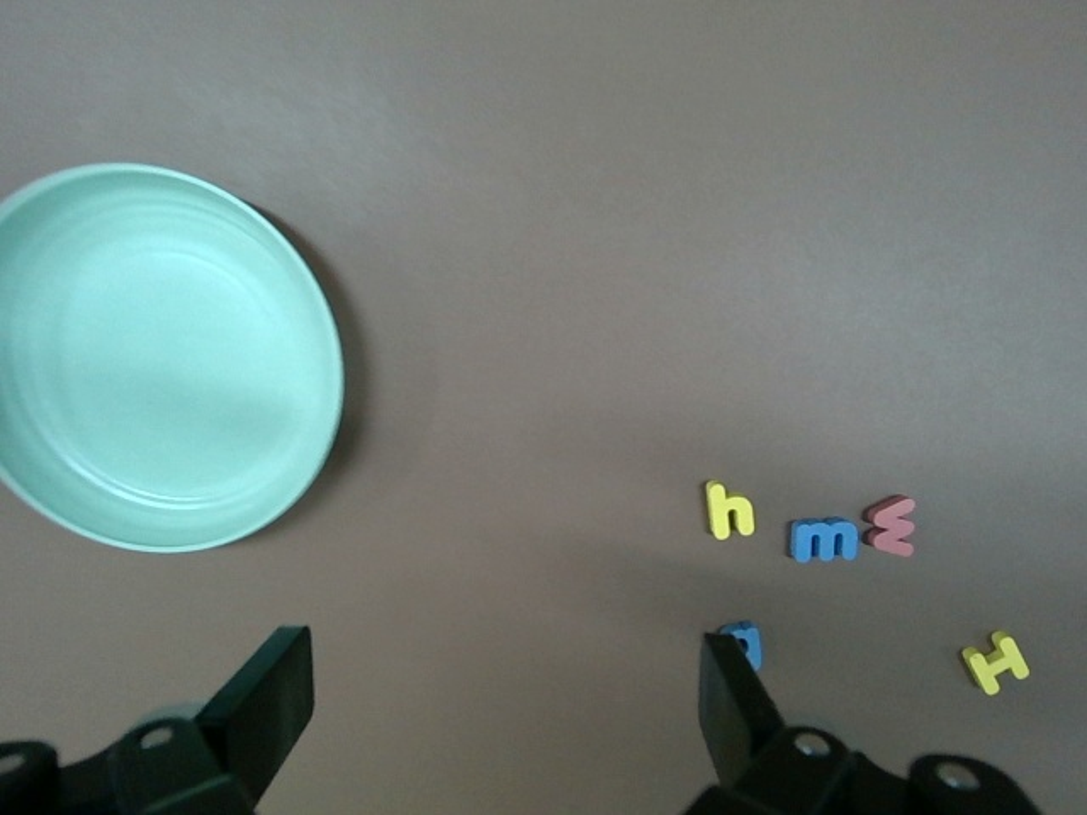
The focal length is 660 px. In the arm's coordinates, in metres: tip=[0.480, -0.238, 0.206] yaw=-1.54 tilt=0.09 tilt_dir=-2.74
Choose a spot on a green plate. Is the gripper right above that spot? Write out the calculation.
Green plate: at (172, 364)
Going straight down, the gripper lands at: (518, 461)
Offset right in the image ~ -0.185 m
Offset up in the image ~ 0.061 m
Image right, in the arm's axes = (cos(yaw), sin(yaw)) = (cos(-1.54), sin(-1.54)) = (0.031, -1.000)
Image up, in the arm's axes = (-sin(yaw), cos(yaw)) = (1.000, 0.031)
Move = offset right * image right + offset up * image up = -0.185 * (0.031, -1.000) + 0.061 * (1.000, 0.031) = (0.055, 0.187) m
Target = tip + move = (0.480, -0.238) + (0.055, 0.187) = (0.535, -0.051) m
Distance to move = sqrt(0.055**2 + 0.187**2) = 0.195 m
Lined up (within 0.02 m)? 0.195 >= 0.02, so no
